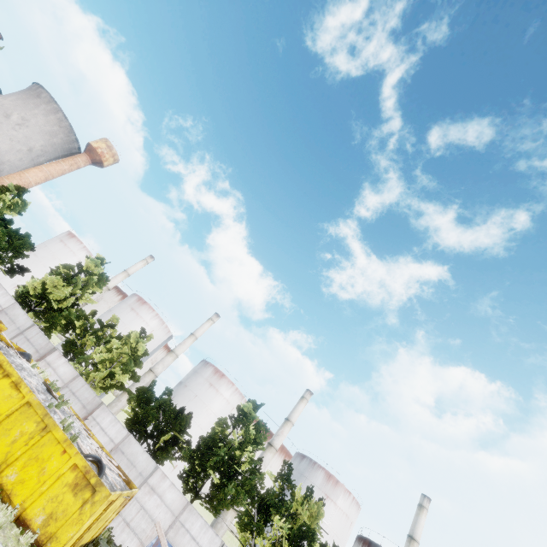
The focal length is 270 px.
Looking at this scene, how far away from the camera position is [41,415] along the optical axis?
39.9 feet

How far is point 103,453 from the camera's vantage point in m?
14.5

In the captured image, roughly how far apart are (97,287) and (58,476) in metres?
20.7

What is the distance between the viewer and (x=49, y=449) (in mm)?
11586

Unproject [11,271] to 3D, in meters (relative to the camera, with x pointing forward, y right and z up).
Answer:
(31.17, -29.86, 0.24)

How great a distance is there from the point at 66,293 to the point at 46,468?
17437 mm

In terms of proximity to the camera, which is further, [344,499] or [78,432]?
[344,499]

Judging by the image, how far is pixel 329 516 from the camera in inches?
1601

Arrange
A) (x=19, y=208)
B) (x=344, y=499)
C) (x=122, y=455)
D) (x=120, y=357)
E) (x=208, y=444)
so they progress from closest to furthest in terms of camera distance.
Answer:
(x=122, y=455)
(x=208, y=444)
(x=120, y=357)
(x=19, y=208)
(x=344, y=499)

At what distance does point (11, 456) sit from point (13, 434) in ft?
2.87

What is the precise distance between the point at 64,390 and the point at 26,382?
6.75 metres

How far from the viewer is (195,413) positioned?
4566 centimetres

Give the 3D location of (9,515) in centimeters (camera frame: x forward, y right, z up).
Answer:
(966, -931, -855)

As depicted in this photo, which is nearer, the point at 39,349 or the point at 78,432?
the point at 78,432

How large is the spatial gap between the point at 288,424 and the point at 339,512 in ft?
45.4

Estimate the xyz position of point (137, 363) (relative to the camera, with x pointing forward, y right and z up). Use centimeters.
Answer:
(2331, -1162, -769)

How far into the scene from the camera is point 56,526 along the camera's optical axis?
33.8ft

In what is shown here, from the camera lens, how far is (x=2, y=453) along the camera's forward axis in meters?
11.3

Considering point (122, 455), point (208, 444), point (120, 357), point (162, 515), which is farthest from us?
point (120, 357)

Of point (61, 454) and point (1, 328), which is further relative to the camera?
point (1, 328)

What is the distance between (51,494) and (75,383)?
33.9ft

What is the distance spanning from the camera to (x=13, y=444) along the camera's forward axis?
37.7 ft

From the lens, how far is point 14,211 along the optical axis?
32.2 meters
